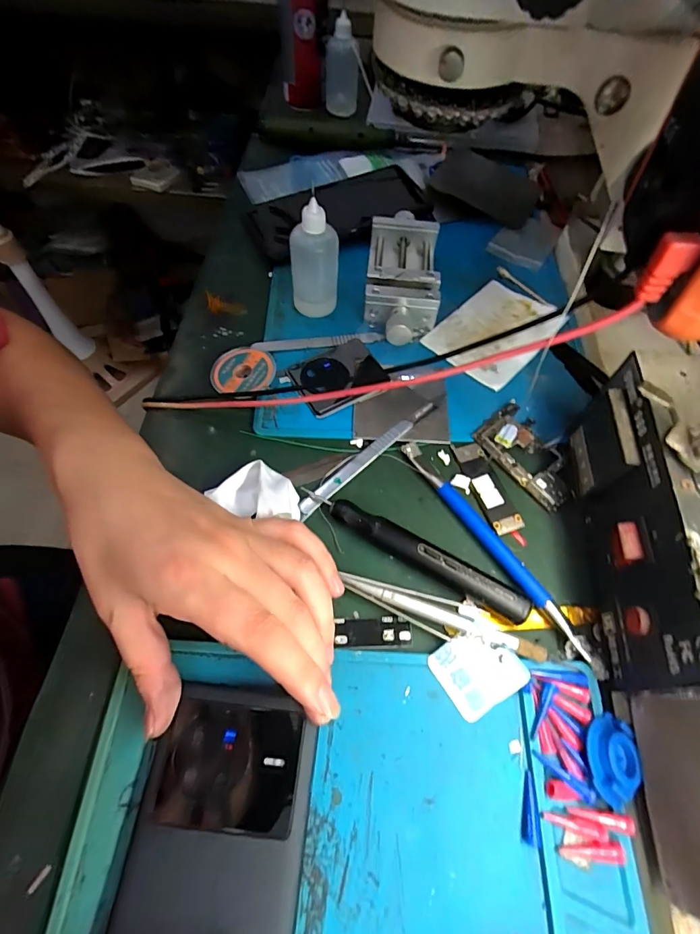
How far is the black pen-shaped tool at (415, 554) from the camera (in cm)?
25.9
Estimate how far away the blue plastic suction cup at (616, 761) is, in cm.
20.9
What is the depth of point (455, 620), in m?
0.238
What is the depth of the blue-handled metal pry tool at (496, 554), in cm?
26.8
